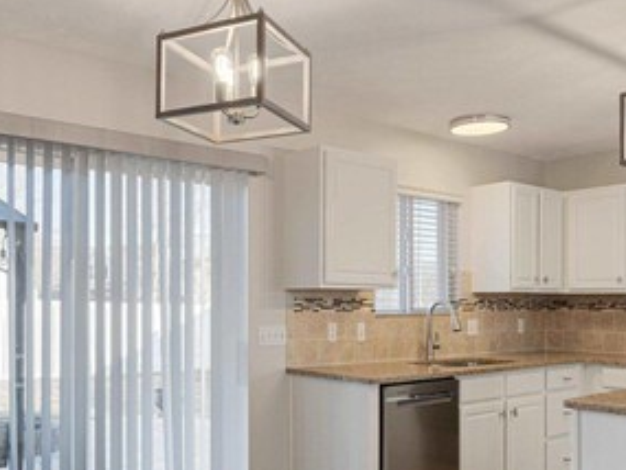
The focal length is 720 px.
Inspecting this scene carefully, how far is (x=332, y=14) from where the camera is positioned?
3.02m

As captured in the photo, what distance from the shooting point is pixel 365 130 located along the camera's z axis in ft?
15.1

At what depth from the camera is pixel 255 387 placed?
387 cm

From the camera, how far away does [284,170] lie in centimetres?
409

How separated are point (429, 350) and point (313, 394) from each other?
1243mm

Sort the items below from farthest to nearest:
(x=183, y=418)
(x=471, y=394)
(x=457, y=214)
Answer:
(x=457, y=214)
(x=471, y=394)
(x=183, y=418)

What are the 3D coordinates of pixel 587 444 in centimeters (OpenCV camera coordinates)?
(103, 80, 277)

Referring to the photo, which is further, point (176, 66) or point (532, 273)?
point (532, 273)

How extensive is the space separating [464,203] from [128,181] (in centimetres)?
279

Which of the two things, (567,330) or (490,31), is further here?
(567,330)

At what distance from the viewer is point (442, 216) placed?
5.25m

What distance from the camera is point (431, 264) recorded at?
514 cm

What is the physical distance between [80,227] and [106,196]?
21cm

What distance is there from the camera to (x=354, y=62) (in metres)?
3.62

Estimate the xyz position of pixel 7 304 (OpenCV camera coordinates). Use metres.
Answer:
(-1.31, 0.30, 2.94)

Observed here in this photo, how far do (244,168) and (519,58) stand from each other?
4.69 feet

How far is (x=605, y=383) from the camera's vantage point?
5.03 m

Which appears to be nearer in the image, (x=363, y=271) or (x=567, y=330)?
(x=363, y=271)

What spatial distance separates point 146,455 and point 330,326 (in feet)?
4.69

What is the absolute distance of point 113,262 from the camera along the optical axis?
10.7ft

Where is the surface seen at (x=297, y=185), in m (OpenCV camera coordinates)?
(-0.10, -0.26, 4.02)

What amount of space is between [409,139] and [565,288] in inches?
69.1

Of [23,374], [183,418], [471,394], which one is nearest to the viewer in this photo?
[23,374]
